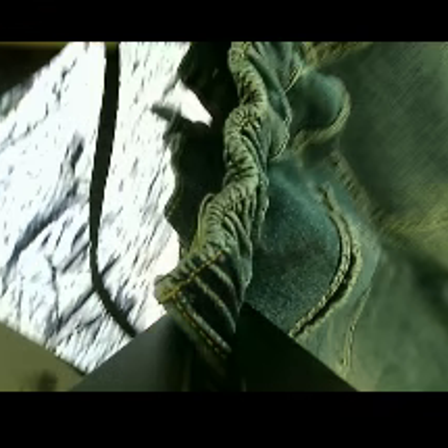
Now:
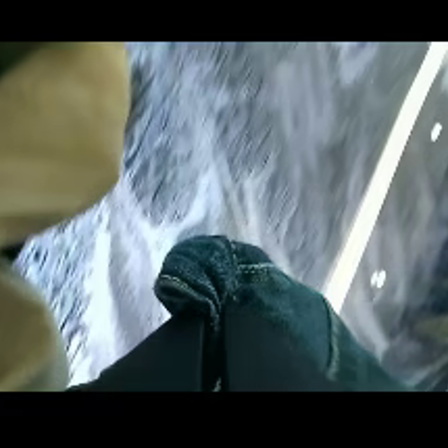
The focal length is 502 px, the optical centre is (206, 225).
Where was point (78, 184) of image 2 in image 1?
out of view
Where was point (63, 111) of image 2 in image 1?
out of view
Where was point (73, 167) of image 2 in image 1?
out of view
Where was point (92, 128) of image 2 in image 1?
out of view
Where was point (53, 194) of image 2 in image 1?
out of view
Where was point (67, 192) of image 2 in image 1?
out of view
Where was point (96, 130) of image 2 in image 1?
out of view
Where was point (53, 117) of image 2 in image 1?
out of view
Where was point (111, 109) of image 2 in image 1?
out of view
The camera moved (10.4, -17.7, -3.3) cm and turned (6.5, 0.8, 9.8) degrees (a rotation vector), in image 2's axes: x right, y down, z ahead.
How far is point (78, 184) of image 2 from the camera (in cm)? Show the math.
Match in image 1: out of view, so can't triangulate
Estimated depth ≈ 28.2 cm
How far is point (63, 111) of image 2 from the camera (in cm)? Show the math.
Match in image 1: out of view, so can't triangulate
Estimated depth ≈ 26.8 cm
